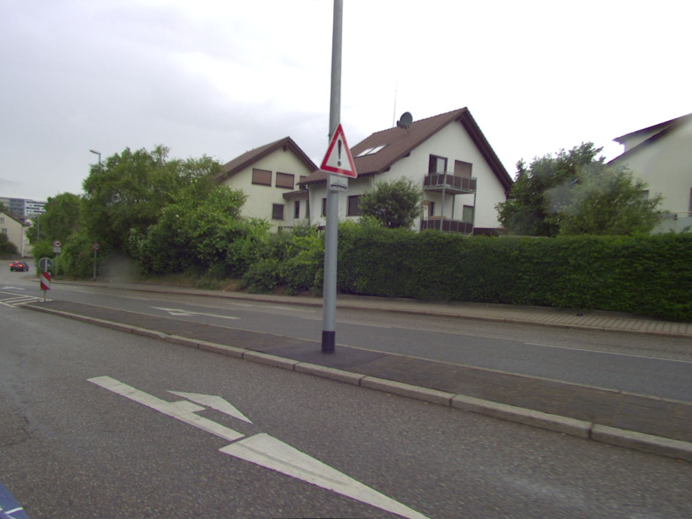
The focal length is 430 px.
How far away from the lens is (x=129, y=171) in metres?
30.6

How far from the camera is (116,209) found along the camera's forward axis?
29823mm

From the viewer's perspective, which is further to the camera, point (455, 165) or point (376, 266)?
point (455, 165)

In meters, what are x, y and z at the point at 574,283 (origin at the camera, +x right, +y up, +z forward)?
(6.46, -0.67, 12.68)

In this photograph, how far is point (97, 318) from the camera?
405 inches

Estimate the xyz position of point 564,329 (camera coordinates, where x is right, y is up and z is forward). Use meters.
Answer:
(5.24, -1.64, 10.71)

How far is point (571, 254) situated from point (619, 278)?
4.31 feet

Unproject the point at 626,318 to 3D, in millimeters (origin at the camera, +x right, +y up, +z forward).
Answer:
(7309, -1496, 11748)

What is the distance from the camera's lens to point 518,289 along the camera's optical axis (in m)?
13.7

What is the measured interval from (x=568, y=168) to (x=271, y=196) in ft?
84.6

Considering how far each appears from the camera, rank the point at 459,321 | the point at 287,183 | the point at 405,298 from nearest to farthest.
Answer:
the point at 459,321, the point at 405,298, the point at 287,183

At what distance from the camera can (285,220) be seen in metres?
40.9

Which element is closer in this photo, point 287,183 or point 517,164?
point 517,164

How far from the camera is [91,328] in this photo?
30.8ft

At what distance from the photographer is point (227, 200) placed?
2696 centimetres

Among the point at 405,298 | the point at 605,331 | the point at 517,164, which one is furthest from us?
the point at 517,164

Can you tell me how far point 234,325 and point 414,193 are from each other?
12839mm

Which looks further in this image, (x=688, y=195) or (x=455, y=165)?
(x=455, y=165)

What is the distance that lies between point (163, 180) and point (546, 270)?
22701mm

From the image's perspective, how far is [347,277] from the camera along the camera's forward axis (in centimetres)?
1747

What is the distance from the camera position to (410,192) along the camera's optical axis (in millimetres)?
20677

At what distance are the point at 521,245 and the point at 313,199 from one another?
866 inches

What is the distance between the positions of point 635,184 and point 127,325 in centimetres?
1537
